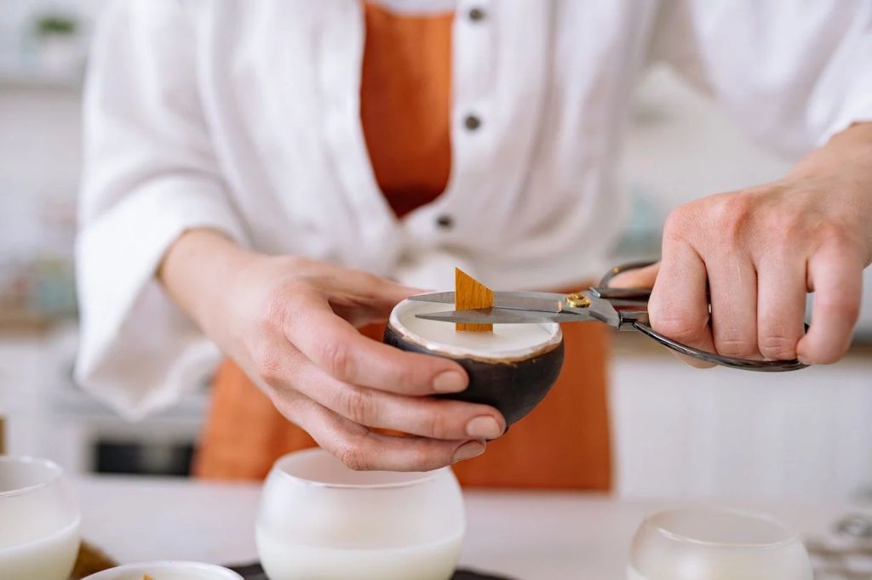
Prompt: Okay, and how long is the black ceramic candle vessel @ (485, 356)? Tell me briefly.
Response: I'd say 76 millimeters.

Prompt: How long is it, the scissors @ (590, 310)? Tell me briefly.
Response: Around 178 millimeters long.

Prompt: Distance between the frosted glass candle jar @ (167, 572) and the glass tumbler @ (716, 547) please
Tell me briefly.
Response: Somewhere around 249 millimeters.

